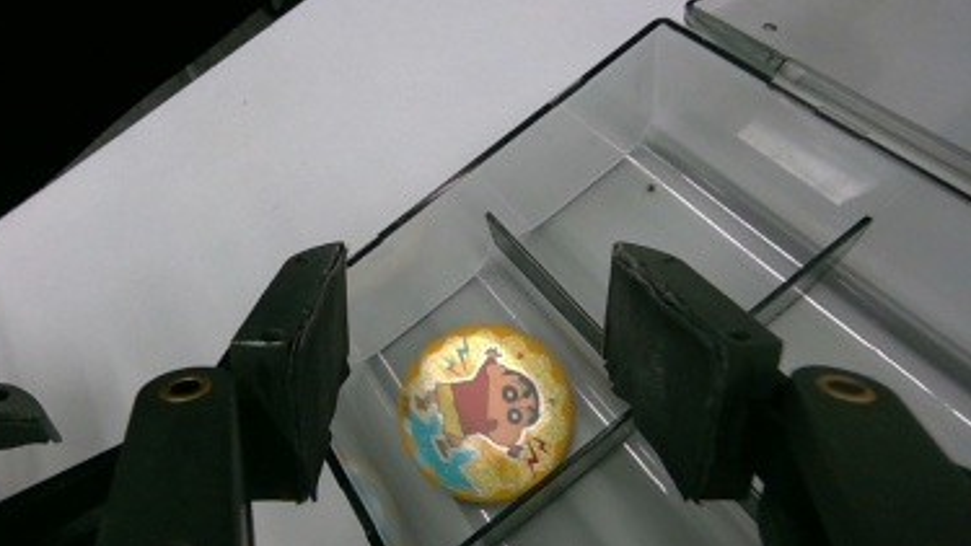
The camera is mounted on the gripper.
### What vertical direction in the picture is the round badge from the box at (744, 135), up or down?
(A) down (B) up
A

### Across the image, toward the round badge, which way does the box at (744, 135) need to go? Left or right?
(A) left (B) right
A

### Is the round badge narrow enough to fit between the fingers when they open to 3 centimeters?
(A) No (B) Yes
A

